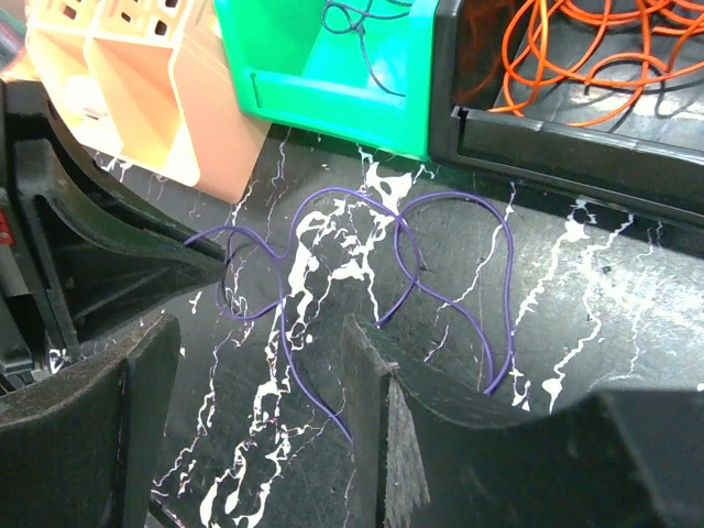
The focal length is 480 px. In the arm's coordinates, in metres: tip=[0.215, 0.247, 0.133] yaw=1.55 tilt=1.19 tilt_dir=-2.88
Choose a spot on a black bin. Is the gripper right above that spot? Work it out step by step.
Black bin: at (656, 162)
Where the gripper would land: (394, 345)
Gap right in the image ≈ 0.114 m
Gap up in the image ≈ 0.055 m
Image right, in the arm's axes = (cos(yaw), sin(yaw)) = (cos(1.55), sin(1.55)) = (0.021, 1.000)
Image up, in the arm's axes = (-sin(yaw), cos(yaw)) = (-1.000, 0.021)
Move = gap right * image right + gap up * image up = 0.114 * (0.021, 1.000) + 0.055 * (-1.000, 0.021) = (-0.053, 0.115) m
Target = tip + move = (0.215, 0.247) + (-0.053, 0.115) = (0.162, 0.362) m
Length of the move = sqrt((-0.053)^2 + 0.115^2) = 0.127 m
Lined up (within 0.02 m)? 0.127 >= 0.02, so no
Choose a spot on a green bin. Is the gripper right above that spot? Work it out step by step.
Green bin: at (306, 85)
Where the gripper would land: (394, 345)
Gap right in the image ≈ -0.020 m
Gap up in the image ≈ 0.132 m
Image right, in the arm's axes = (cos(yaw), sin(yaw)) = (cos(1.55), sin(1.55)) = (0.021, 1.000)
Image up, in the arm's axes = (-sin(yaw), cos(yaw)) = (-1.000, 0.021)
Move = gap right * image right + gap up * image up = -0.020 * (0.021, 1.000) + 0.132 * (-1.000, 0.021) = (-0.132, -0.017) m
Target = tip + move = (0.215, 0.247) + (-0.132, -0.017) = (0.083, 0.230) m
Length of the move = sqrt((-0.132)^2 + (-0.017)^2) = 0.133 m
Lined up (within 0.02 m)? 0.133 >= 0.02, so no
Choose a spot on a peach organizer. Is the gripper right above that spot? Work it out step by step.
Peach organizer: at (128, 57)
Where the gripper would land: (394, 345)
Gap right in the image ≈ -0.128 m
Gap up in the image ≈ 0.175 m
Image right, in the arm's axes = (cos(yaw), sin(yaw)) = (cos(1.55), sin(1.55)) = (0.021, 1.000)
Image up, in the arm's axes = (-sin(yaw), cos(yaw)) = (-1.000, 0.021)
Move = gap right * image right + gap up * image up = -0.128 * (0.021, 1.000) + 0.175 * (-1.000, 0.021) = (-0.178, -0.124) m
Target = tip + move = (0.215, 0.247) + (-0.178, -0.124) = (0.037, 0.123) m
Length of the move = sqrt((-0.178)^2 + (-0.124)^2) = 0.217 m
Lined up (within 0.02 m)? 0.217 >= 0.02, so no
